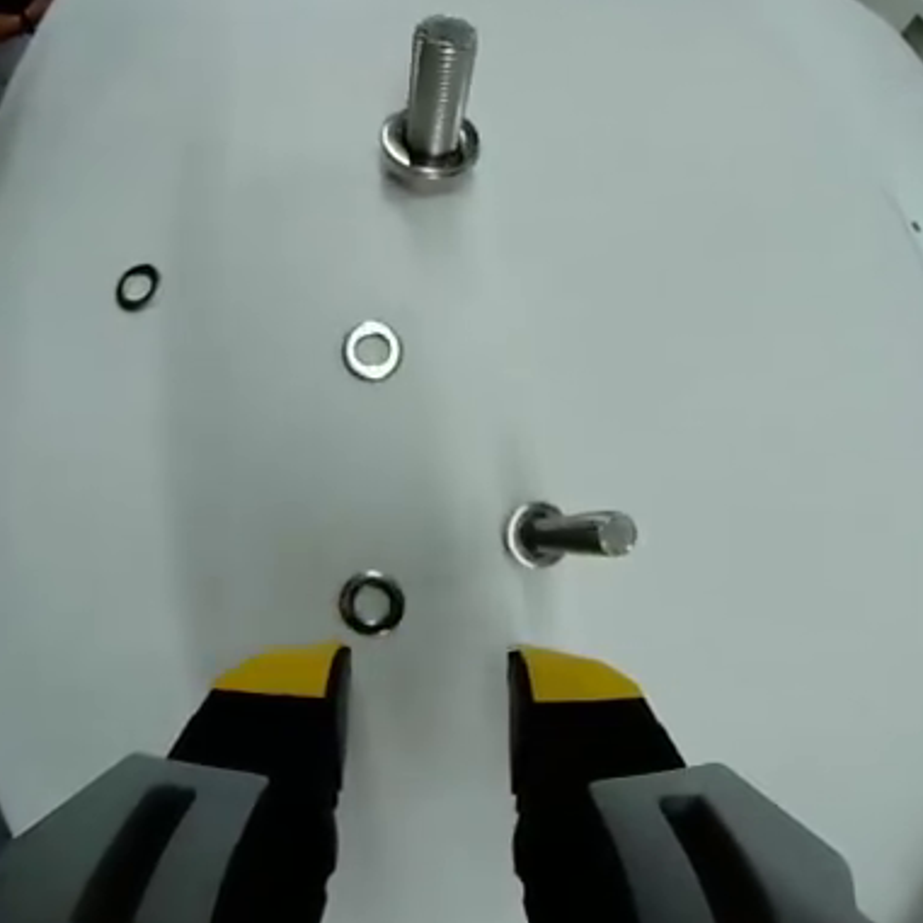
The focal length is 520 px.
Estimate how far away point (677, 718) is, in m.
0.14
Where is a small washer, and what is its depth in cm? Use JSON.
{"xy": [367, 580], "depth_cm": 14.5}
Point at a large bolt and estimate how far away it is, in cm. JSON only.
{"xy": [430, 144], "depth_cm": 15.6}
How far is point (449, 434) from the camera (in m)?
0.16
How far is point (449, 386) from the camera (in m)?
0.16
